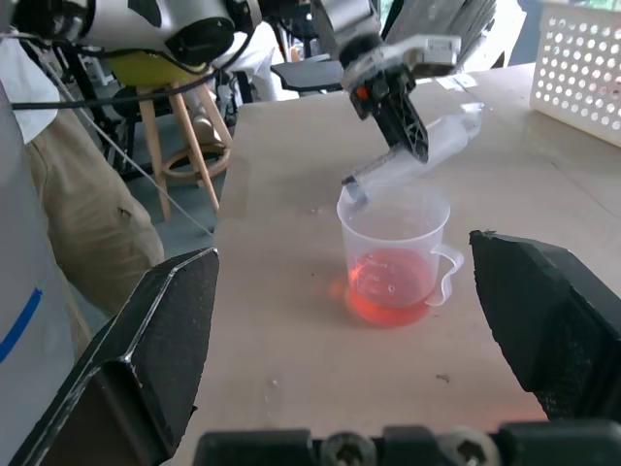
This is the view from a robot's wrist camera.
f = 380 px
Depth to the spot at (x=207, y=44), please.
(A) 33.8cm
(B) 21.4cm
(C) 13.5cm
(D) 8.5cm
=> (A) 33.8cm
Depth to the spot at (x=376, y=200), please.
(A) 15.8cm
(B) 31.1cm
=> (B) 31.1cm
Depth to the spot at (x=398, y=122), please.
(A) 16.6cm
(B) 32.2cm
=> (B) 32.2cm
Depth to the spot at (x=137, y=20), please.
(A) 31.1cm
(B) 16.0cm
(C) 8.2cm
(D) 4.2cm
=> (A) 31.1cm
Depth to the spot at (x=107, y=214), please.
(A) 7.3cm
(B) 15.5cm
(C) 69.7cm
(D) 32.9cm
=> (C) 69.7cm
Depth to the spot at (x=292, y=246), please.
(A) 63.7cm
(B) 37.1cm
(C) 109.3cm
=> (B) 37.1cm
